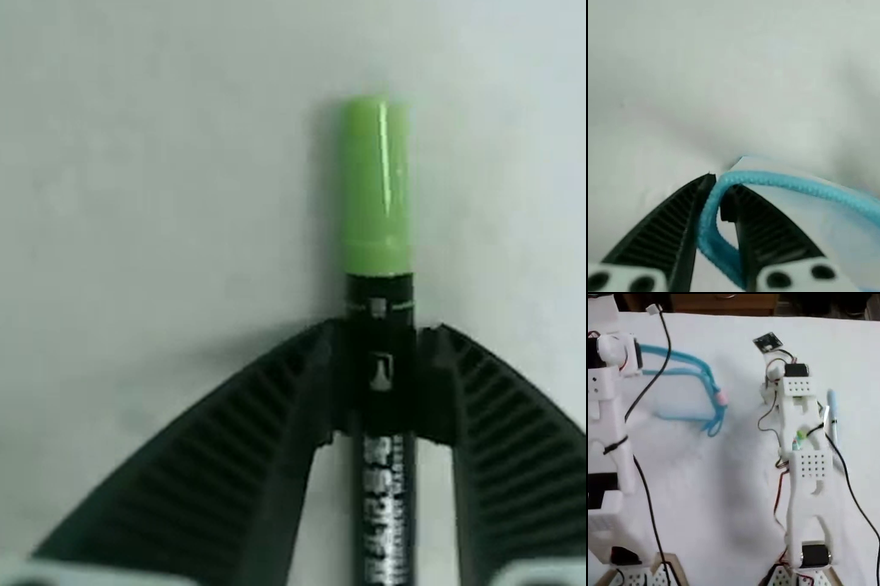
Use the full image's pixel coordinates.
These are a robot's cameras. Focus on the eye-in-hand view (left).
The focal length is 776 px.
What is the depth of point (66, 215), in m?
0.12
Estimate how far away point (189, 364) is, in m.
0.13
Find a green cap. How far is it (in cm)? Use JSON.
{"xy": [376, 177], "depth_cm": 12.5}
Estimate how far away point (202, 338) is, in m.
0.13
